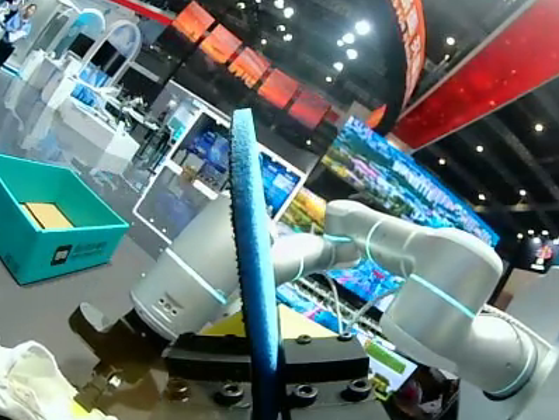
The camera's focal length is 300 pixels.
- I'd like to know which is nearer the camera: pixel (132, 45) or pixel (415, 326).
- Pixel (415, 326).
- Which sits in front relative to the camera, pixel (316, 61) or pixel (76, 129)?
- Pixel (76, 129).
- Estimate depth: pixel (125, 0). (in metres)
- 5.67 meters.
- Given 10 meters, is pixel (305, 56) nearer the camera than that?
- Yes.
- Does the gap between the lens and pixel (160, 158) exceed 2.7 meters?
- Yes.
